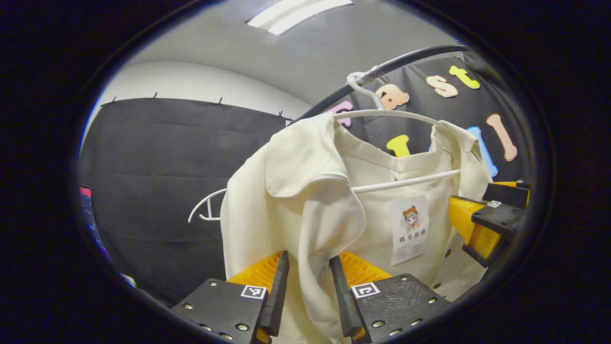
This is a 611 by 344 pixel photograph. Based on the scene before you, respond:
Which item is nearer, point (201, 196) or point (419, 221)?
point (419, 221)

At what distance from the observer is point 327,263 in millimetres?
113

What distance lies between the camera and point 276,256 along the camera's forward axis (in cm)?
11.8

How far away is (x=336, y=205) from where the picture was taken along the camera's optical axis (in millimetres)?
113

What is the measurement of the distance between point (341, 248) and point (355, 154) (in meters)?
0.12

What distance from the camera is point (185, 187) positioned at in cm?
65.6

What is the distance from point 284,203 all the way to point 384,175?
0.418 feet

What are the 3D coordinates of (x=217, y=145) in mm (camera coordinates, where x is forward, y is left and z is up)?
(889, 588, 224)

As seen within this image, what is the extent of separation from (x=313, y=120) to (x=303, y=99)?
9.968ft

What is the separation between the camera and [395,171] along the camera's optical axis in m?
0.17

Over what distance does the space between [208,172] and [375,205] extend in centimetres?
90.5

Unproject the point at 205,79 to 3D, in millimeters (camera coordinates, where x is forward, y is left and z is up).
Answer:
(1322, 1338, 1455)

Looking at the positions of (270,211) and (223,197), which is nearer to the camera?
(270,211)

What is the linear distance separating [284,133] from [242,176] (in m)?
0.07

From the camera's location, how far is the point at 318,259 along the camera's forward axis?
10.9 centimetres

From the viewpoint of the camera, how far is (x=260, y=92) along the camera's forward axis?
1.98 m

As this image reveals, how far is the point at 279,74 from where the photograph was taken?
201.9 centimetres

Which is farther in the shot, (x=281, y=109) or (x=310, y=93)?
(x=310, y=93)

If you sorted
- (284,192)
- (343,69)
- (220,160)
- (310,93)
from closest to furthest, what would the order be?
(284,192) < (220,160) < (343,69) < (310,93)

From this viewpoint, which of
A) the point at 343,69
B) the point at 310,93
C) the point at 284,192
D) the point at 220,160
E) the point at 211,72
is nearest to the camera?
the point at 284,192

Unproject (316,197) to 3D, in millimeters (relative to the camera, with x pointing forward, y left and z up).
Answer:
(114, -9, -20)

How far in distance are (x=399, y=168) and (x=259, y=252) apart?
19.7 cm

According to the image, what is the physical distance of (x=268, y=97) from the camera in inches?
80.65
